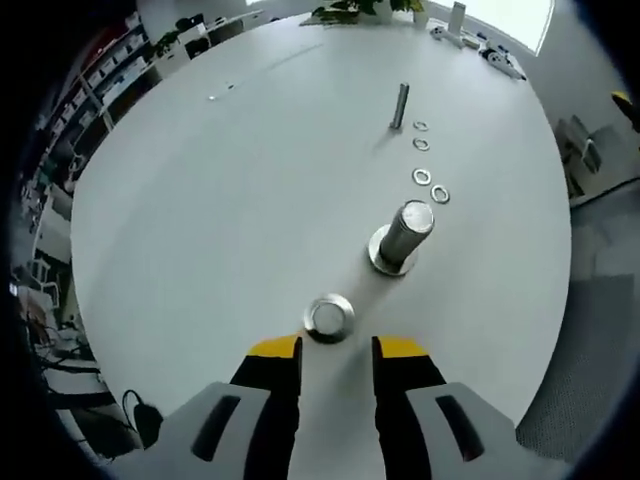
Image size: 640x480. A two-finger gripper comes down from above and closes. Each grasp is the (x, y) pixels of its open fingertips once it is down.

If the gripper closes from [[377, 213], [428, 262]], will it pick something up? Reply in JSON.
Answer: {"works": true}

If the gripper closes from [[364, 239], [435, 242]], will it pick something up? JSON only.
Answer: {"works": true}

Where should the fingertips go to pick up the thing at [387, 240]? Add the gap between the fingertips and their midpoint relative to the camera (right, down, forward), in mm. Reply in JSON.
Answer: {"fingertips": [[375, 216], [429, 259]], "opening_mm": 42, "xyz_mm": [41, -4, 123]}

